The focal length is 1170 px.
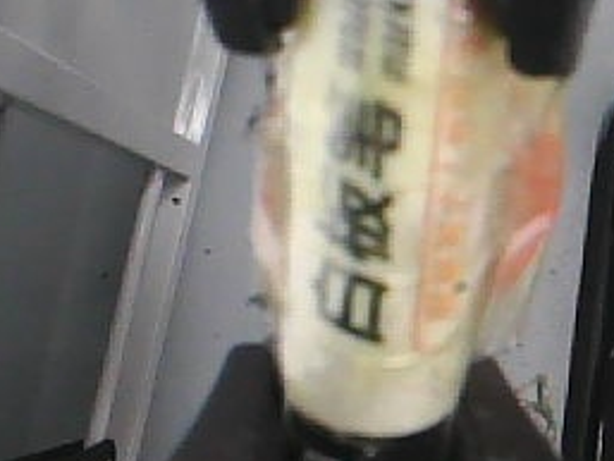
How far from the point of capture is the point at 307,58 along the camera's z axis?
0.296ft

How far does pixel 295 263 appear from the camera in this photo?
9.7 cm

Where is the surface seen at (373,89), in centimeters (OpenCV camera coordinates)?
(0.5, -1.1, 8.8)

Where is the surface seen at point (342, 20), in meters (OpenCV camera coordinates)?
(0.003, -0.016, 0.087)

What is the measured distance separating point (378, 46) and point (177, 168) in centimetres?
55.1

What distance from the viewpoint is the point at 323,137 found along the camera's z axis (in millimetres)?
92

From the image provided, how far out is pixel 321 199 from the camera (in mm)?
93

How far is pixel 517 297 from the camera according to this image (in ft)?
0.371

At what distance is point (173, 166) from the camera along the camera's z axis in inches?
24.69

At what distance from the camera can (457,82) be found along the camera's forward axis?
0.088 m

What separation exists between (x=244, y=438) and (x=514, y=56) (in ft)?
0.119

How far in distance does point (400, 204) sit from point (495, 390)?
22 mm

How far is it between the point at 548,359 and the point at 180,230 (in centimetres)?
45.5

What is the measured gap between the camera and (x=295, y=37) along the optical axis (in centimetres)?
9.1

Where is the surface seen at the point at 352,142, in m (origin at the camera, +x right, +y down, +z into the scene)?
(0.003, -0.007, 0.090)

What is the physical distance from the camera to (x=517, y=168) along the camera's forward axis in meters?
0.099

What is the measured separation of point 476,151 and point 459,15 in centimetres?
1.2

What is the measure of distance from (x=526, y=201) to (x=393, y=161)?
0.068ft
